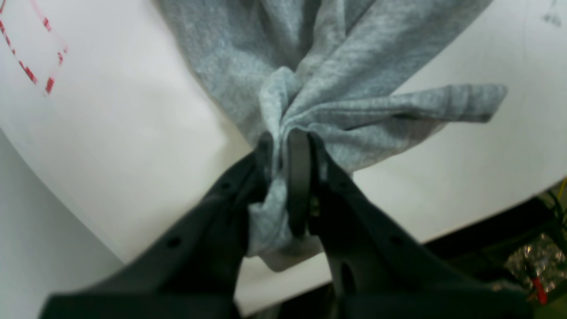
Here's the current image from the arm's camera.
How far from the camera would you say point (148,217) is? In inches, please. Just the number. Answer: 12.5
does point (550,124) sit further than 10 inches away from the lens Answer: no
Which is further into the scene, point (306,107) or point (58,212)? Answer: point (58,212)
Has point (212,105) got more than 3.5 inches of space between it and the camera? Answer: yes
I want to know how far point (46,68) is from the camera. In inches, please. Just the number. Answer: 10.9
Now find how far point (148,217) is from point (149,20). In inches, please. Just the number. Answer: 9.2
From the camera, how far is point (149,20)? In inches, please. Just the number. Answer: 8.1
